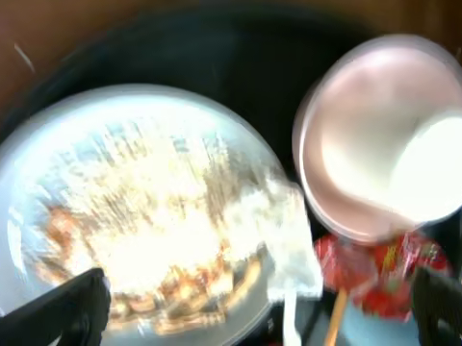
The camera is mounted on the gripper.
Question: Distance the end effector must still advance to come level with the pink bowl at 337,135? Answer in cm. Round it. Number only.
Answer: 11

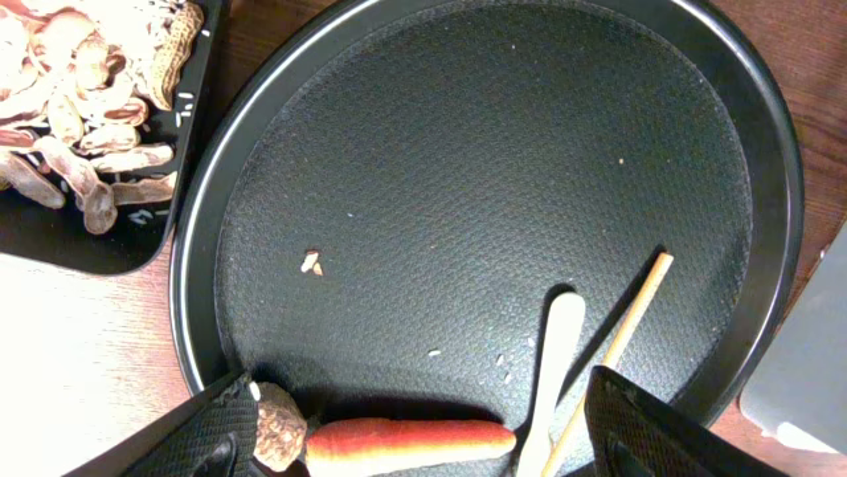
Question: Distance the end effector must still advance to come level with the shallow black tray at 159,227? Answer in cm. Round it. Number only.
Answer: 11

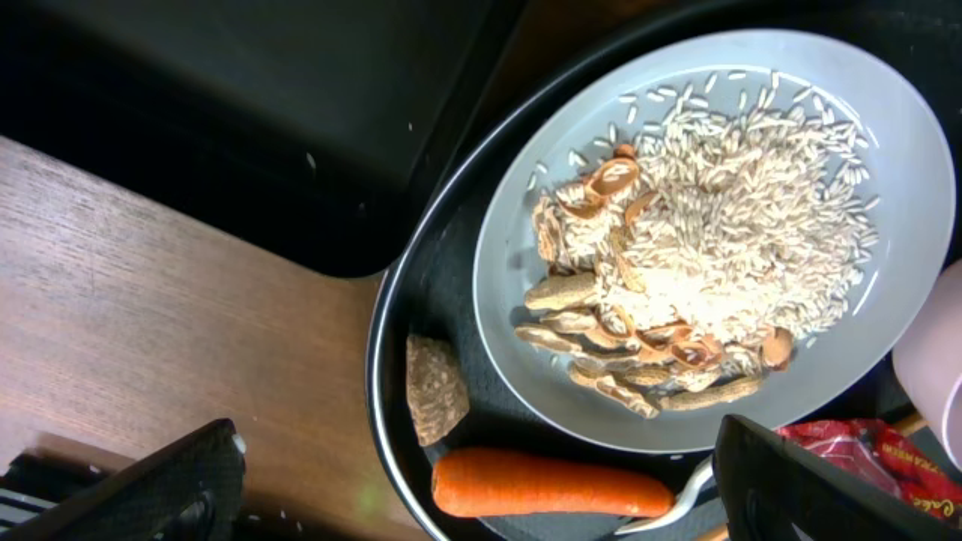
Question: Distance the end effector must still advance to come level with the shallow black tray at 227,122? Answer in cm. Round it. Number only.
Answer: 13

